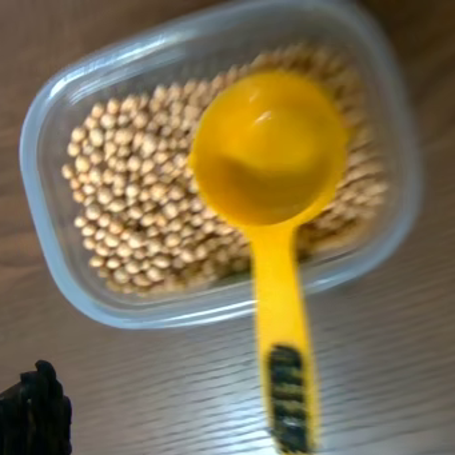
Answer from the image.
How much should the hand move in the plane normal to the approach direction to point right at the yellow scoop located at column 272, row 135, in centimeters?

0.2 cm right, 3.4 cm up

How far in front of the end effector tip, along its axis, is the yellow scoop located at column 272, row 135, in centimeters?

11.7 cm

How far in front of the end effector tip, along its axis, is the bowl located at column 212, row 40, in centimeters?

12.5 cm

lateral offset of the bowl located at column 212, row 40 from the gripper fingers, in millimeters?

23 mm left

